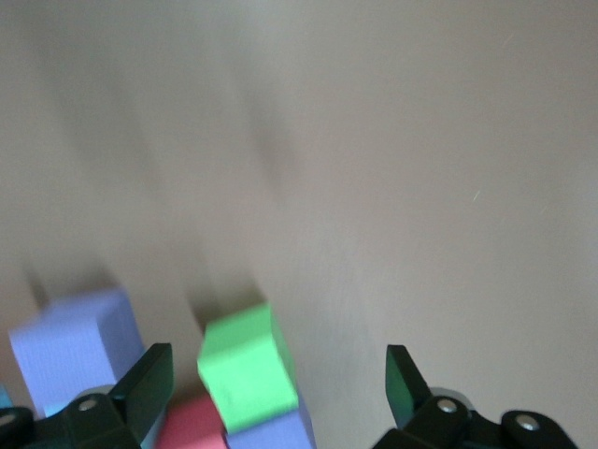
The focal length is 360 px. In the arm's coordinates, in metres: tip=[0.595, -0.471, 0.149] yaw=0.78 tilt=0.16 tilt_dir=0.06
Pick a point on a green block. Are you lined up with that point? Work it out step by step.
Green block: pixel (245, 366)
Spot straight below the gripper: (269, 266)
Error right in the image ≈ -0.020 m
Error up in the image ≈ -0.052 m
Image right, in the arm's axes = (cos(yaw), sin(yaw)) = (cos(0.78), sin(0.78)) = (0.711, 0.703)
Image up, in the arm's axes = (-sin(yaw), cos(yaw)) = (-0.703, 0.711)
Move = error right * image right + error up * image up = -0.020 * (0.711, 0.703) + (-0.052) * (-0.703, 0.711) = (0.022, -0.051) m
New position = tip + move = (0.595, -0.471) + (0.022, -0.051) = (0.617, -0.522) m
Length of the move = sqrt(0.022^2 + (-0.051)^2) = 0.056 m
Lined up (within 0.02 m)? 0.056 >= 0.02, so no
